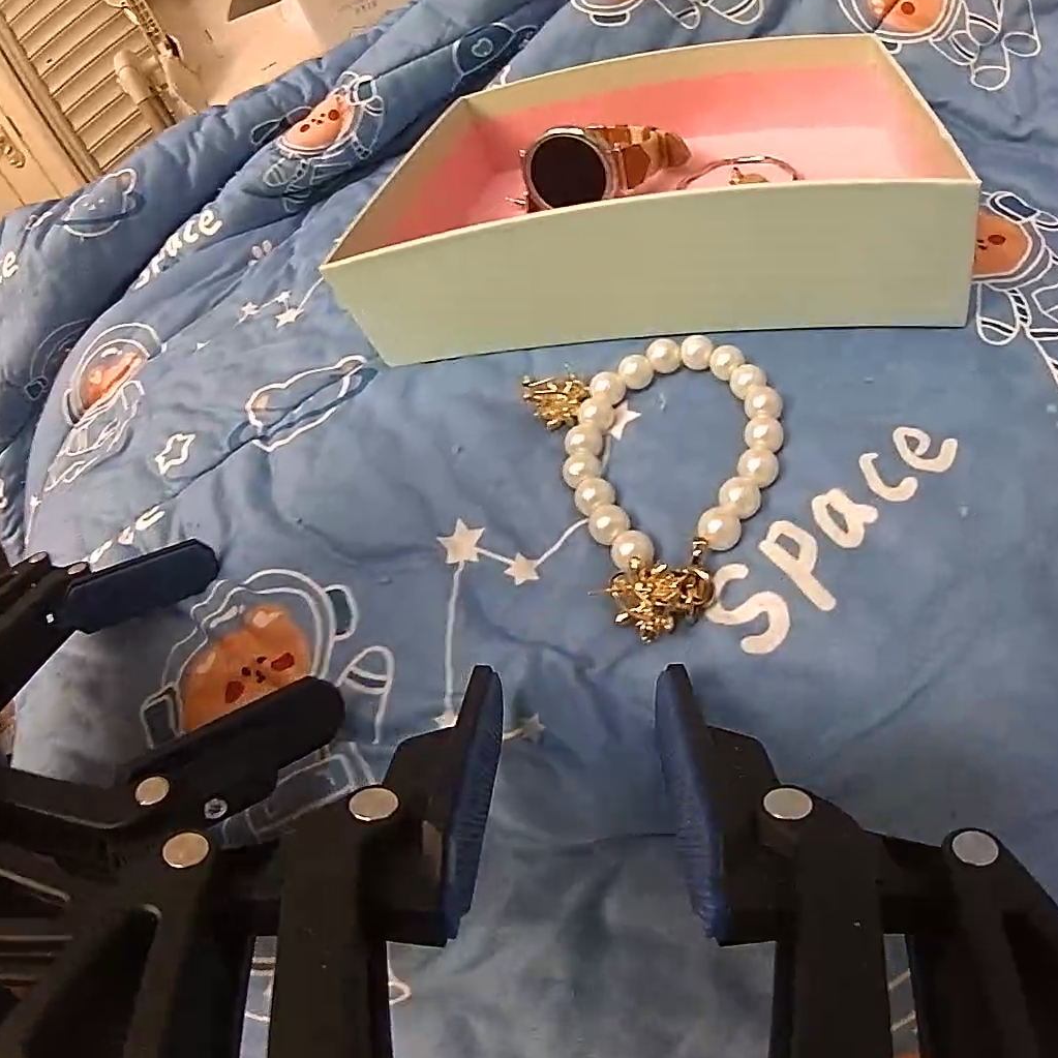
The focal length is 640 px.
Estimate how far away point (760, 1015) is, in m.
0.083
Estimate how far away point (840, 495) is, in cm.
13.7
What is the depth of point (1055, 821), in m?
0.085
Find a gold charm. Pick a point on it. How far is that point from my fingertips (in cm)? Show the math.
Where the fingertips would meet: pixel (580, 693), depth ≈ 12.9 cm
Gold charm: pixel (655, 595), depth ≈ 13.6 cm
Forward = object depth - fingertip depth = 13.6 - 12.9 = 0.7 cm
Right of the fingertips ≈ 1.6 cm
Down from the fingertips ≈ -2.0 cm
Straight-line distance = sqrt(forward^2 + right^2 + down^2) = sqrt(0.7^2 + 1.6^2 + (-2.0)^2) = 2.7 cm
